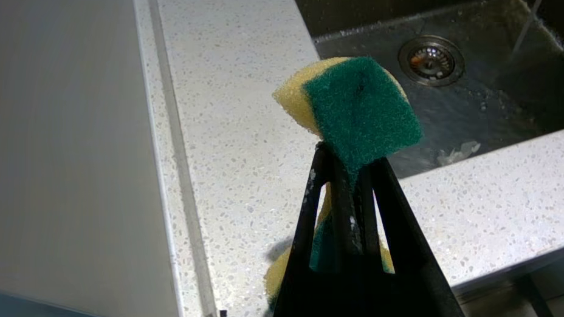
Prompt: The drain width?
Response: 11.6 centimeters

